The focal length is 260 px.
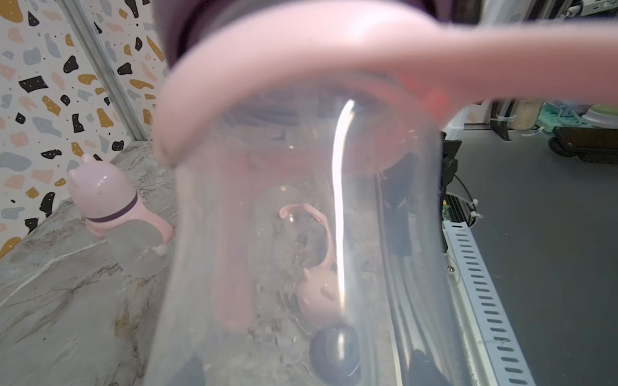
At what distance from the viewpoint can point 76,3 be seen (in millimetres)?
625

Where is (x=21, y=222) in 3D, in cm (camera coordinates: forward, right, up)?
(51.3, -60.2, -5.7)

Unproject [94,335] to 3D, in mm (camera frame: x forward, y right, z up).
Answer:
(341, -306, -190)

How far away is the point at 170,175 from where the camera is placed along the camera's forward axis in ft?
2.055

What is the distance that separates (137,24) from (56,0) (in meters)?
0.156

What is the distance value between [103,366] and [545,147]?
0.939 m

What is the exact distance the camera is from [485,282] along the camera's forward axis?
38.2cm

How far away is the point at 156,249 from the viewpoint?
0.404 metres

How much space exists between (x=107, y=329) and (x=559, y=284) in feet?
2.138

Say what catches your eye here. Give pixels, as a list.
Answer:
- clear baby bottle (294, 255)

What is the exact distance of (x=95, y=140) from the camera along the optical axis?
2.225 ft

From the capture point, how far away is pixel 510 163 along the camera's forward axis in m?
0.599

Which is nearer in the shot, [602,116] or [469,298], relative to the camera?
[469,298]

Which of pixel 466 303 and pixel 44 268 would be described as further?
pixel 44 268

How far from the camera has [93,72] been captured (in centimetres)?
68.1

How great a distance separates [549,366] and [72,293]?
674 millimetres

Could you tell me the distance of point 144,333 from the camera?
0.340m
